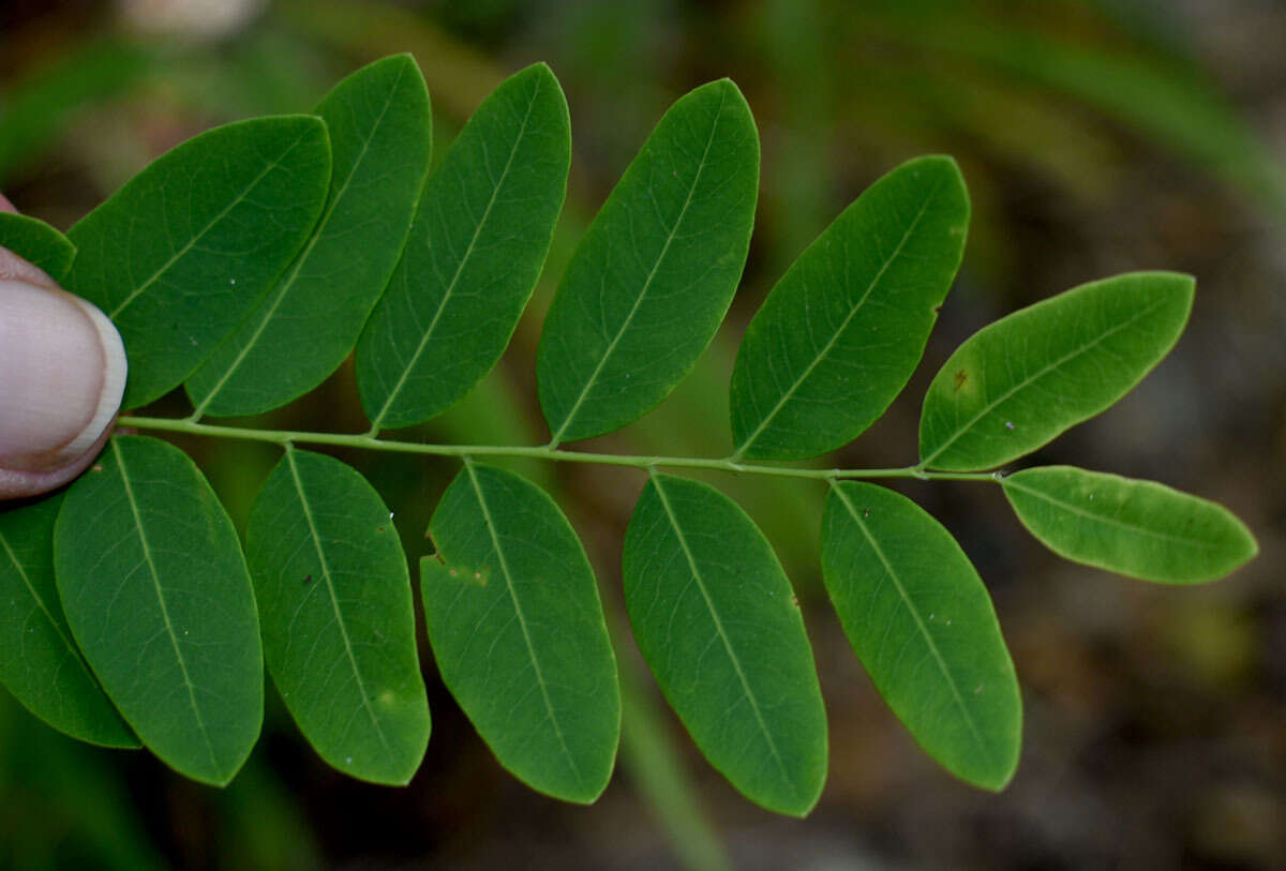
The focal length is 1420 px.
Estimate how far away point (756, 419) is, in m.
0.103
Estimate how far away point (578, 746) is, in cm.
9.7
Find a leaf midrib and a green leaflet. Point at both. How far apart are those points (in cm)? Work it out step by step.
Leaf midrib: pixel (647, 282), depth ≈ 10.1 cm
Green leaflet: pixel (469, 253), depth ≈ 10.2 cm
Gap across the image ≈ 1.3 cm
Depth gap = 10.2 - 10.1 = 0.1 cm
Distance = sqrt(gap across the image^2 + depth gap^2) = sqrt(1.3^2 + 0.1^2) = 1.3 cm
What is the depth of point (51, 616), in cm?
10.2
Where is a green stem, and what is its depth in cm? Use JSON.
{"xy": [521, 449], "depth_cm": 10.6}
